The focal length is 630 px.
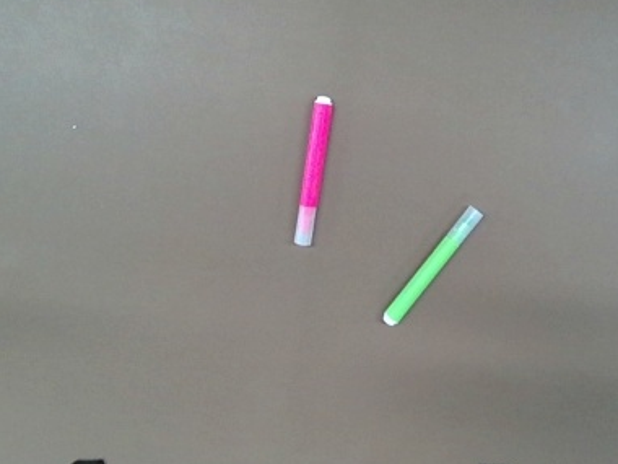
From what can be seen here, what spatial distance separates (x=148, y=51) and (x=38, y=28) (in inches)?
3.85

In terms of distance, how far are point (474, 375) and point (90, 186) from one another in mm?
398

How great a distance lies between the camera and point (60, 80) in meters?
0.57

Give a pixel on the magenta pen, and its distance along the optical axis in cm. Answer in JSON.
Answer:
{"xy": [313, 173], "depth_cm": 56.1}

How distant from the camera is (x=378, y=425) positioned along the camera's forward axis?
604 mm

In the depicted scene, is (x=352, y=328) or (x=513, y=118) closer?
(x=513, y=118)

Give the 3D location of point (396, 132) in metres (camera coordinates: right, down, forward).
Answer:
(0.078, -0.088, 0.561)

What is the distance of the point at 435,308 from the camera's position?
583 millimetres

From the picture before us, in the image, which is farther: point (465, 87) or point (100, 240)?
point (100, 240)

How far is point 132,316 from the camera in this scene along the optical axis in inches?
23.59

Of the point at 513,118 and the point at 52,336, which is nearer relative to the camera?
the point at 513,118

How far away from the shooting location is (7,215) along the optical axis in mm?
590

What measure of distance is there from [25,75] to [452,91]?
37.7 cm

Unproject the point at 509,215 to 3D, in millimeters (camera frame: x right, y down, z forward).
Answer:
(183, -15, 567)

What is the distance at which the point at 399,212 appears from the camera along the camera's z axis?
57.2 cm

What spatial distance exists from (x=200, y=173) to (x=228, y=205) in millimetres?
38

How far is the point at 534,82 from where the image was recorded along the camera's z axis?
0.55 meters

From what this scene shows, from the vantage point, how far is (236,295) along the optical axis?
0.59 meters
